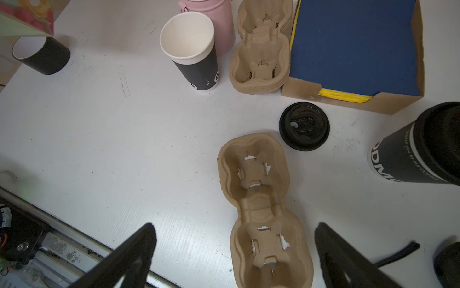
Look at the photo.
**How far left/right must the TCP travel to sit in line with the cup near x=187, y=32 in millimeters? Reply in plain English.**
For the fingers to line up with the cup near x=187, y=32, the hand should shift 74 mm left.

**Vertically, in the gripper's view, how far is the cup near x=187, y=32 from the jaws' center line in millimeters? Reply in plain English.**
The end-effector-frame vertical offset from the gripper line to the cup near x=187, y=32 comes out to 115 mm up.

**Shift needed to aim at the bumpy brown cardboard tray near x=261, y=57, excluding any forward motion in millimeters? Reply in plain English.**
Aligning the claw with the bumpy brown cardboard tray near x=261, y=57 in the gripper's own frame takes 54 mm right and 80 mm up.

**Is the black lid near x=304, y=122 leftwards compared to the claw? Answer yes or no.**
no

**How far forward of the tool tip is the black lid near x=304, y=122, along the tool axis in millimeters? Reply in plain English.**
The fingertips would come level with the black lid near x=304, y=122 after a forward move of 209 mm.

